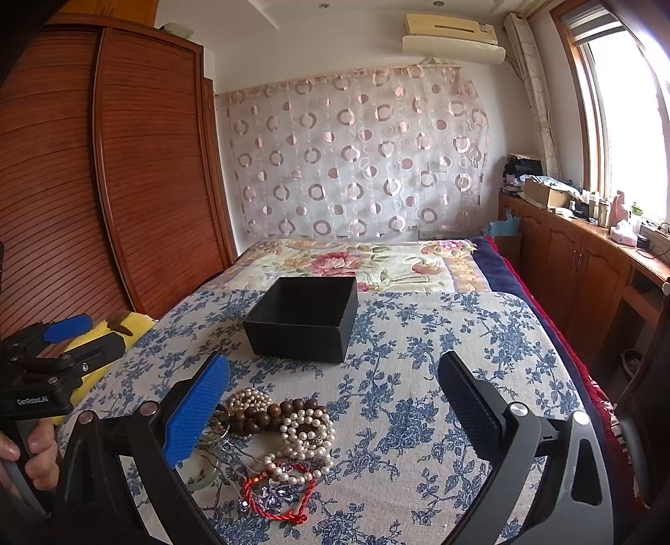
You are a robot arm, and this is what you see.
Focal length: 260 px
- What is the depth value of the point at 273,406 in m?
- The camera sees the point at 273,406 at a depth of 0.23 metres.
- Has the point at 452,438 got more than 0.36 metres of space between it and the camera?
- No.
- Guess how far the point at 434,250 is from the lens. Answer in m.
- In this image, the depth of the point at 434,250 is roughly 1.32 metres.
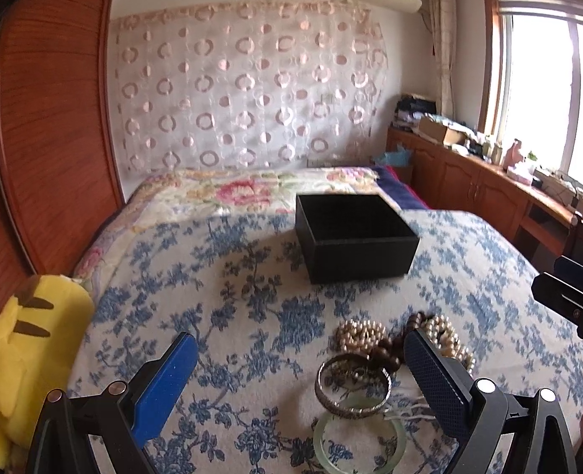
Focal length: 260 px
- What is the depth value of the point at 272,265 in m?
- The camera sees the point at 272,265 at a depth of 0.32 metres.
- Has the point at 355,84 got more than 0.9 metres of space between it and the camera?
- Yes.
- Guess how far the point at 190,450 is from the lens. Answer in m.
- In this image, the depth of the point at 190,450 is roughly 0.13 metres.
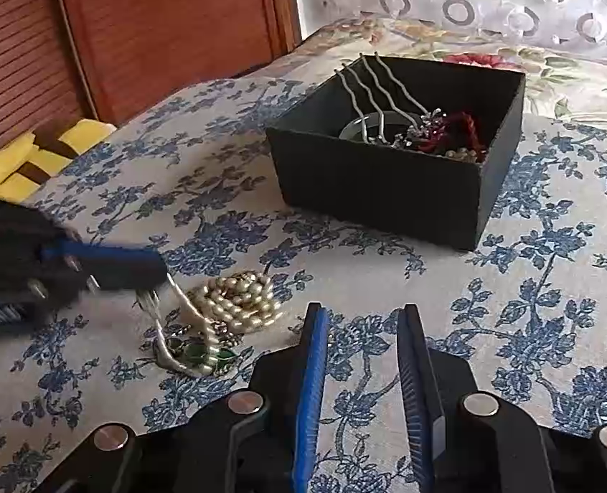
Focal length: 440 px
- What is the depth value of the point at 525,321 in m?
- The camera sees the point at 525,321 at a depth of 0.19 metres.
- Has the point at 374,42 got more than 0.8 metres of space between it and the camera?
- Yes.
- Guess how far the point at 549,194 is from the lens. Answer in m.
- In this image, the depth of the point at 549,194 is roughly 0.25 metres.
